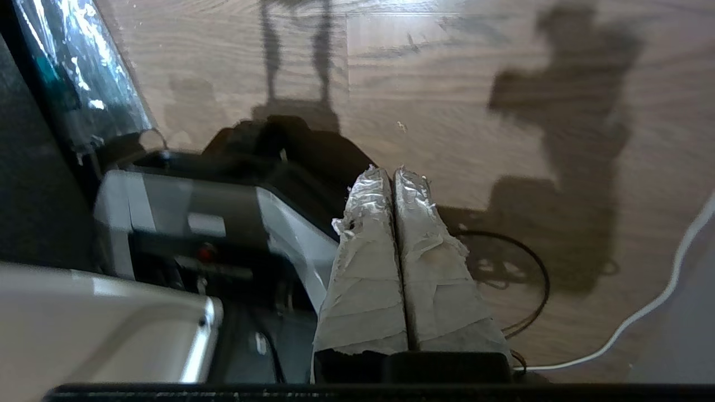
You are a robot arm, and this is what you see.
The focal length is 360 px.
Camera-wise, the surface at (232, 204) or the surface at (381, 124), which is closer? It looks like the surface at (232, 204) is nearer.
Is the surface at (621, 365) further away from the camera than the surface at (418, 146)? yep
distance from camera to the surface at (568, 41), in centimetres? Around 48.2 centimetres.
